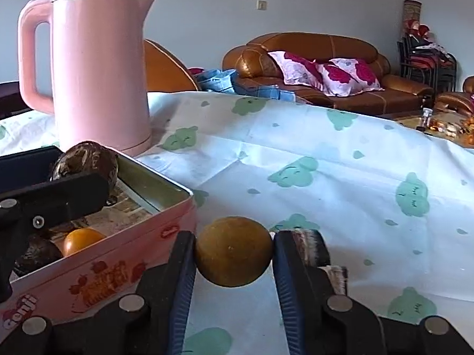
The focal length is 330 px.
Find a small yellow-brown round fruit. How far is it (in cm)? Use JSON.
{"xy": [235, 247], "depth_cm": 10.8}
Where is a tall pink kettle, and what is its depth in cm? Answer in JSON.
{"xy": [99, 100], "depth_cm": 38.4}
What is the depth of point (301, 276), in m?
0.09
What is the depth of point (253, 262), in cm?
10.7
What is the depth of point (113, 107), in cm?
39.5
